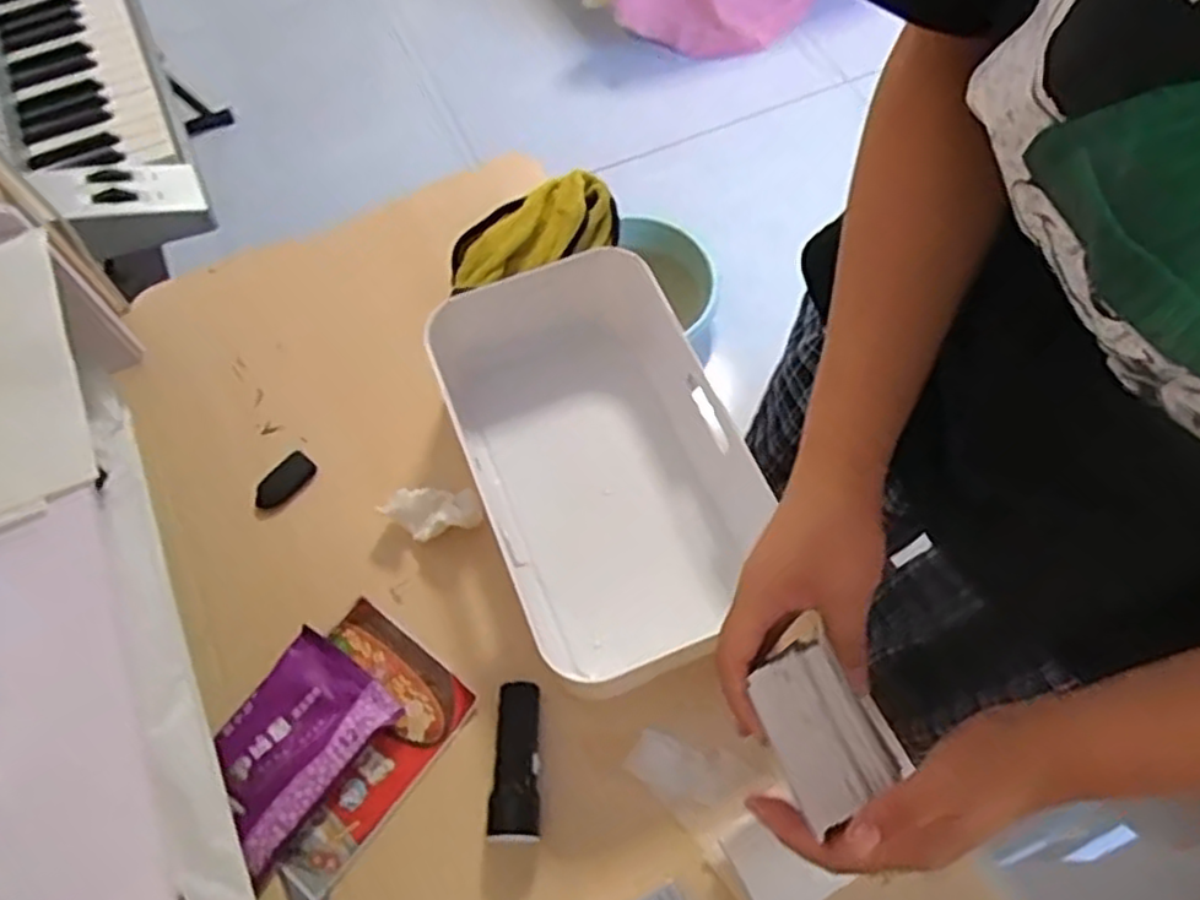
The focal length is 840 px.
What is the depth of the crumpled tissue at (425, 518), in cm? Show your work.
Opposite edges: (380, 512), (482, 506)
Actual size ≈ 7.4 cm
Size in pixels = √((482 - 380)² + (512 - 506)²) = 102 px
Distance from the camera = focal length · actual size / size in pixels = 840 · 7.4 / 102 = 60.9 cm
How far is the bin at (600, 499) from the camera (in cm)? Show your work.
Opposite edges: (516, 275), (664, 670)
Actual size ≈ 30.7 cm
Size in pixels = √((664 - 516)² + (670 - 275)²) = 422 px
Distance from the camera = focal length · actual size / size in pixels = 840 · 30.7 / 422 = 61.1 cm
